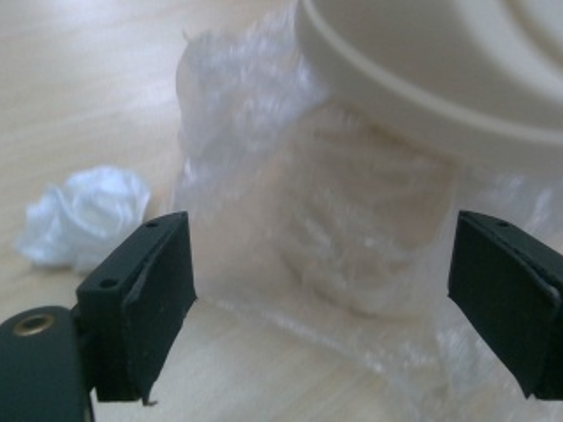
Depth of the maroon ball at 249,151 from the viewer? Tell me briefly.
I don't see a maroon ball.
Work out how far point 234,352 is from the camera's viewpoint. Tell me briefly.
Point 234,352 is at a depth of 18.6cm.
